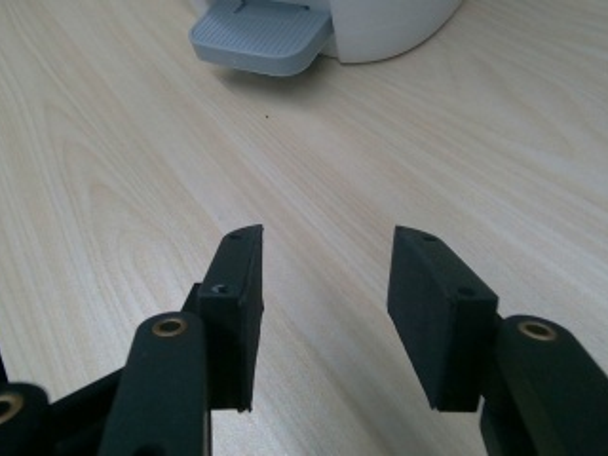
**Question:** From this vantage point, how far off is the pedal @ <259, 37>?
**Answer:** 0.194 meters

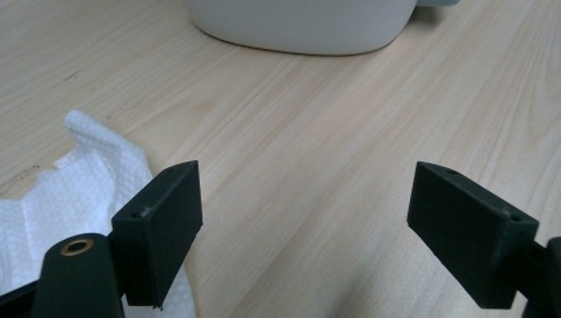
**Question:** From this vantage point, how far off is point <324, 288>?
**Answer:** 0.128 meters

